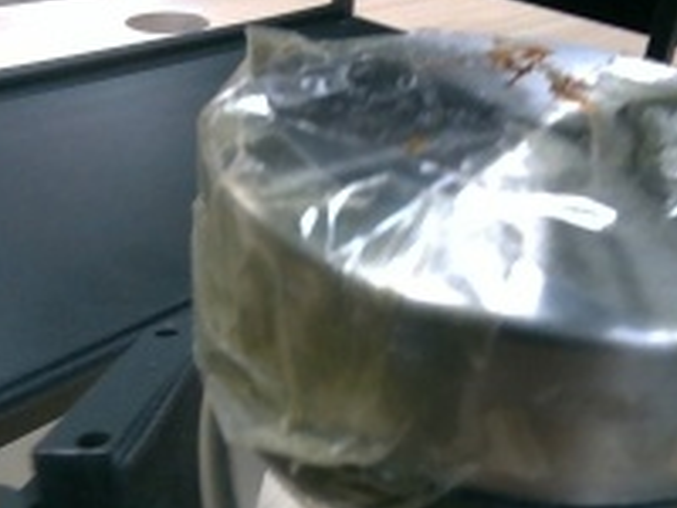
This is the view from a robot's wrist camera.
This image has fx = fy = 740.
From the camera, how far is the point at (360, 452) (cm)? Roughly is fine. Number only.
6
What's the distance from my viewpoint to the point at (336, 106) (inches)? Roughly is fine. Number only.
3
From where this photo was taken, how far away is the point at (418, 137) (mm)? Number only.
74
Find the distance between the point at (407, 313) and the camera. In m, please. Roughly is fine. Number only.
0.05
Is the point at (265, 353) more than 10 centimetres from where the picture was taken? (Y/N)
N
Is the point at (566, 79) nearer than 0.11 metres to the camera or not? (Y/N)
Y
